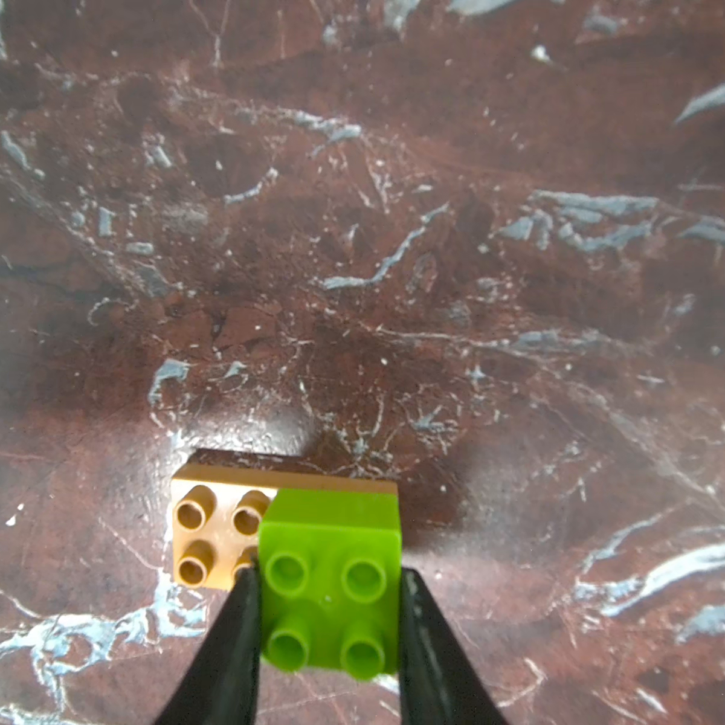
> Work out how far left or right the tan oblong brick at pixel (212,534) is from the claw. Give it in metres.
Best guess: 0.033 m left.
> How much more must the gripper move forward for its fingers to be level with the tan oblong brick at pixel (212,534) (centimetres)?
I'd say 2.0 cm.
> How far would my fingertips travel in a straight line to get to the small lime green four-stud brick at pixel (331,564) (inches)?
I estimate 0.4 in.
